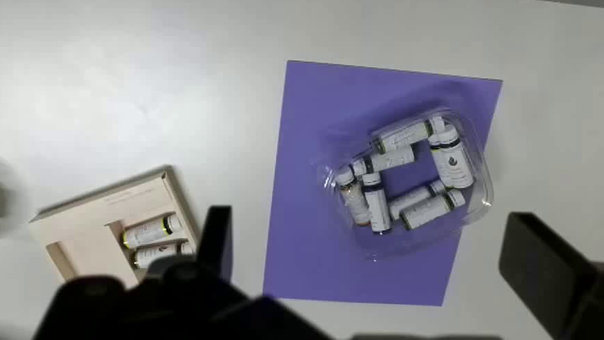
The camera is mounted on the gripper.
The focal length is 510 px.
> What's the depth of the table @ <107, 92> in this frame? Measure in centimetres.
Approximately 57.8 centimetres.
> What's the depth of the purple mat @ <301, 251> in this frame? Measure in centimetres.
Approximately 68.3 centimetres.
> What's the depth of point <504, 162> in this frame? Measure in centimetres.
Approximately 66.1 centimetres.
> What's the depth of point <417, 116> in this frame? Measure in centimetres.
Approximately 62.6 centimetres.
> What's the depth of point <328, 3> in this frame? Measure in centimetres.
Approximately 56.6 centimetres.
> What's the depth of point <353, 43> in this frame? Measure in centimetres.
Approximately 58.5 centimetres.
